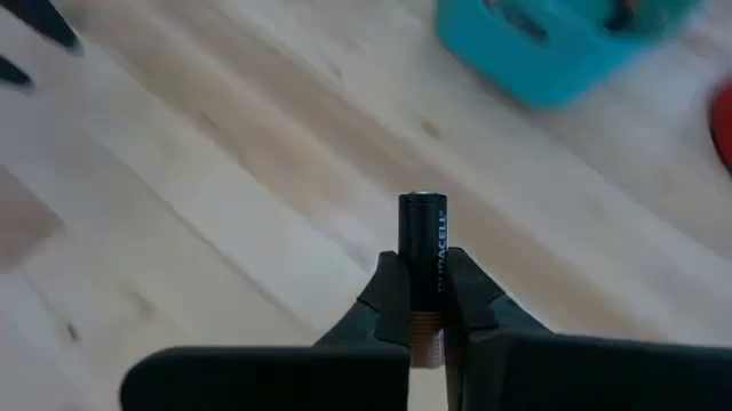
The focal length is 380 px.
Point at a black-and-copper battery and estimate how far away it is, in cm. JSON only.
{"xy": [423, 206], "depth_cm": 9.5}
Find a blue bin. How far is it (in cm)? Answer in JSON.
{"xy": [540, 45], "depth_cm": 21.0}
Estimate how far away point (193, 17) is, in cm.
26.0
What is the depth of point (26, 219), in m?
0.201
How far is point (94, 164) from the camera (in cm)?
21.6
